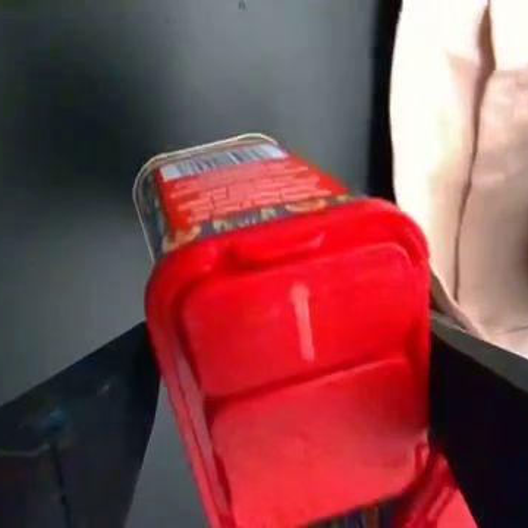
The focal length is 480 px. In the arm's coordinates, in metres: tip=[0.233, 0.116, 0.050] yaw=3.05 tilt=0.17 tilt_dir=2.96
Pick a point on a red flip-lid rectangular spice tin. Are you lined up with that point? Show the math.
Red flip-lid rectangular spice tin: pixel (273, 317)
Going straight down, the gripper lands at: (285, 345)
Offset right in the image ≈ -0.009 m
Offset up in the image ≈ 0.021 m
Image right, in the arm's axes = (cos(yaw), sin(yaw)) = (cos(3.05), sin(3.05)) = (-0.996, 0.091)
Image up, in the arm's axes = (-sin(yaw), cos(yaw)) = (-0.091, -0.996)
Move = offset right · image right + offset up · image up = -0.009 · (-0.996, 0.091) + 0.021 · (-0.091, -0.996) = (0.007, -0.022) m
New position = tip + move = (0.233, 0.116) + (0.007, -0.022) = (0.240, 0.094) m
Distance to move = √(0.007² + (-0.022)²) = 0.023 m
Lined up (within 0.02 m)? 0.023 ≥ 0.02, so no
